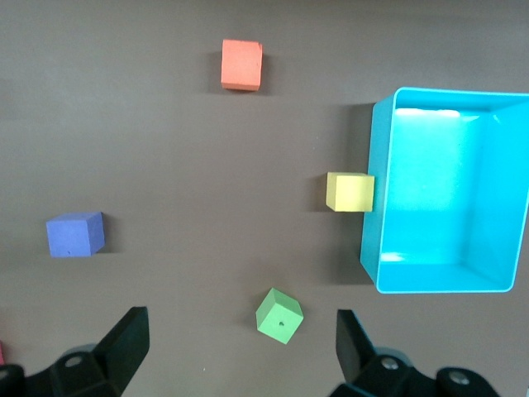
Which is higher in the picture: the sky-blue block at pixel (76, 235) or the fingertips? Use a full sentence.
The sky-blue block at pixel (76, 235) is higher in the picture.
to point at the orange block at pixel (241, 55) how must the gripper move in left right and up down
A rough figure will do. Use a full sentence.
The lateral and vertical move bringing the gripper in line with the orange block at pixel (241, 55) is 23mm left and 236mm up.
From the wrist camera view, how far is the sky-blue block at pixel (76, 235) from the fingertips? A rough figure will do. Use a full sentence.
The gap between the jaw tips and the sky-blue block at pixel (76, 235) is about 446mm.
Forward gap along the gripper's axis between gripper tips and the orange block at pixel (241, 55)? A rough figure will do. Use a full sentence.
The forward distance from the fingertips along the gripper's pointing direction to the orange block at pixel (241, 55) is 340mm.
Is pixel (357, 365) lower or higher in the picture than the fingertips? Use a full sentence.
In the picture, pixel (357, 365) appears lower than the fingertips.
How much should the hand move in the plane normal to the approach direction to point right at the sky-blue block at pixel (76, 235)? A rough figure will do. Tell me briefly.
Move 287mm left and 36mm down.
